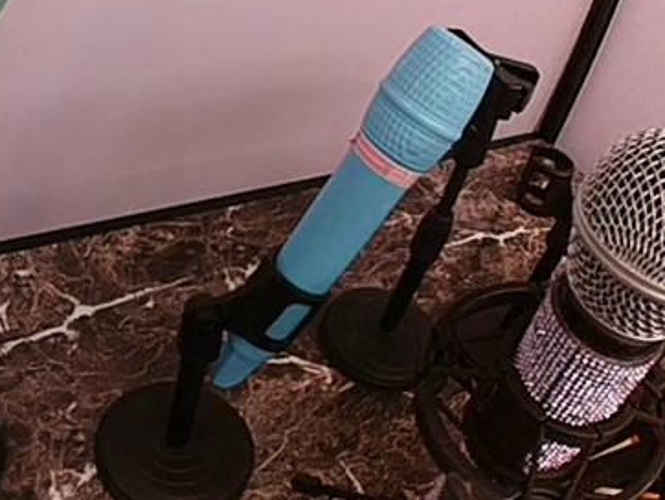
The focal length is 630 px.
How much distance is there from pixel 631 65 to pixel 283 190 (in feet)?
1.954

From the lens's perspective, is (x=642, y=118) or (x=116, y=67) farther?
(x=642, y=118)

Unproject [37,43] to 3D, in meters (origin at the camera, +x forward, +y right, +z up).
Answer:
(0.433, -0.227, 0.160)

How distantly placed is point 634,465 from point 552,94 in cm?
81.9

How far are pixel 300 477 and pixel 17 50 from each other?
387 mm

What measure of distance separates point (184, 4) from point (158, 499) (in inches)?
15.20

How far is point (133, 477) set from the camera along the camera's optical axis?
38.5cm

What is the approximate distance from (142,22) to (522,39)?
557 mm

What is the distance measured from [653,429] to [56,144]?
1.619ft

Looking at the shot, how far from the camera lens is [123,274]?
1.754 ft

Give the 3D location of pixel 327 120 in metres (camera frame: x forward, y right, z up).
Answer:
(0.696, -0.004, 0.144)

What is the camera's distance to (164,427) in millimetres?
418

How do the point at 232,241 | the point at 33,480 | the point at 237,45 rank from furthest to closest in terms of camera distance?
1. the point at 232,241
2. the point at 237,45
3. the point at 33,480

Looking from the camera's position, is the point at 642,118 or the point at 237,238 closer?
the point at 237,238

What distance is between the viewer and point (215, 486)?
0.400 meters

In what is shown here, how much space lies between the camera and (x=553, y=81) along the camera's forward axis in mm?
955

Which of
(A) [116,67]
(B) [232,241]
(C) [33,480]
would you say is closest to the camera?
(C) [33,480]

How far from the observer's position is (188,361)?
337 millimetres

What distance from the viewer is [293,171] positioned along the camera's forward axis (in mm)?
717

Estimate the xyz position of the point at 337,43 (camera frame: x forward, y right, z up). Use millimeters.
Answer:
(624, 8, 210)

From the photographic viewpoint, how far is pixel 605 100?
941 mm

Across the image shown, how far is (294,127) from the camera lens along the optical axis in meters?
0.672

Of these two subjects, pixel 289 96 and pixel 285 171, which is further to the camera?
pixel 285 171
